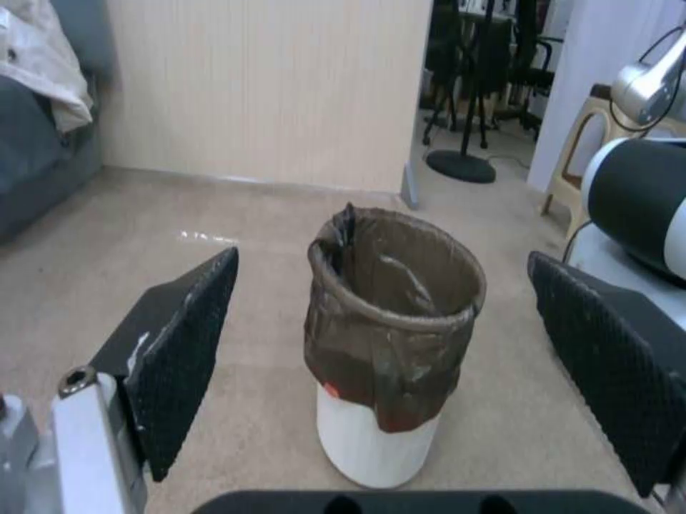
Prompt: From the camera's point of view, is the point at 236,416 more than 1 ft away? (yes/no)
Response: Yes

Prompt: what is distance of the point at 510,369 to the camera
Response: 2.5 ft

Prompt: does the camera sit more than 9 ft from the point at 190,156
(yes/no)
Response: No

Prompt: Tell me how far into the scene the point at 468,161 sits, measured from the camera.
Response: 6.4 ft

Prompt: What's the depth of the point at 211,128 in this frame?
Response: 4.3 ft

